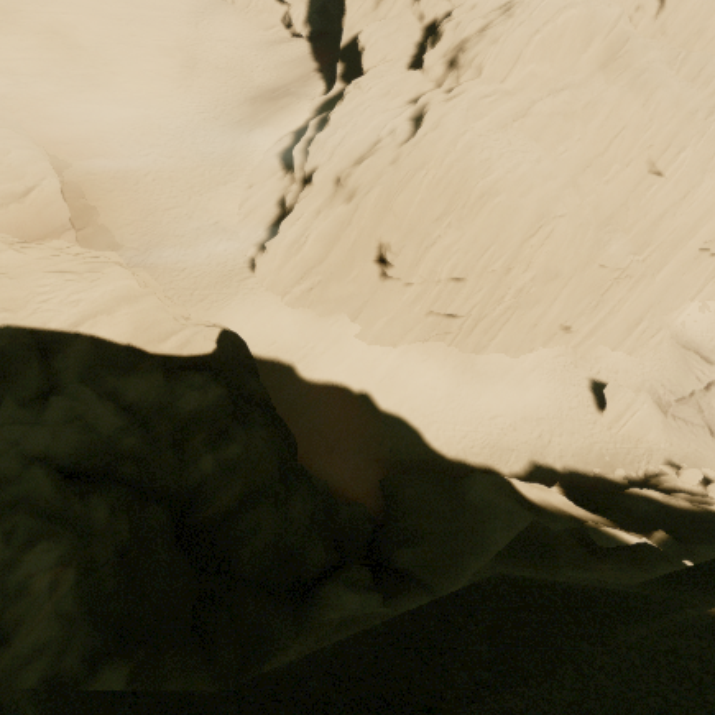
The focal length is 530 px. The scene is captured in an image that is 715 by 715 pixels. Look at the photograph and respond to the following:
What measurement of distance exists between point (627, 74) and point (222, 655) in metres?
38.2

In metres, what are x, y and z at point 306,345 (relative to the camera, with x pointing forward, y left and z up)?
(29.94, 2.95, 0.65)

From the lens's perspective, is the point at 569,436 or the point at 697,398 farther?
the point at 697,398

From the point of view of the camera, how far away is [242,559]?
16551 mm

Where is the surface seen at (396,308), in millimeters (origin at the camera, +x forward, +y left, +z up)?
(30691, -2251, 2861)

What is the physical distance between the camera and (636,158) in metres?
35.7

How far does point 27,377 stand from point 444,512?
18.1 meters

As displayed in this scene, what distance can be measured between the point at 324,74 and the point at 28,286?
3438 centimetres

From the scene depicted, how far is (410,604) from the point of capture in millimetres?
21167

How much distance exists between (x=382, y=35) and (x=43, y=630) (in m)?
39.1

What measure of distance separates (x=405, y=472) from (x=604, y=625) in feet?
91.0

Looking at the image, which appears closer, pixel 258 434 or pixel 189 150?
pixel 258 434

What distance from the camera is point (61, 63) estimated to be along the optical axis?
35327 mm

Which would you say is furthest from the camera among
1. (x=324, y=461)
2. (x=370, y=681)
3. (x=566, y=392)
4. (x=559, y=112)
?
(x=566, y=392)

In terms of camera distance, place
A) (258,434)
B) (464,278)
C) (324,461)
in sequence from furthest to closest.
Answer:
(464,278)
(324,461)
(258,434)

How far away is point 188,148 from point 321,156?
1048cm

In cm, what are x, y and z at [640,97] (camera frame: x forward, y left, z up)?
(3349, -1767, 1627)

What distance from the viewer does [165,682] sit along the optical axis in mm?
11630

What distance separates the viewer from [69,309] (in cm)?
1503

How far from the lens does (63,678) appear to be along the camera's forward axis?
33.1 ft

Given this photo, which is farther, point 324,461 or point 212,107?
point 212,107

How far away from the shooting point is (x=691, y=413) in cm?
3601

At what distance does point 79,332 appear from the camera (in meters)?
15.0
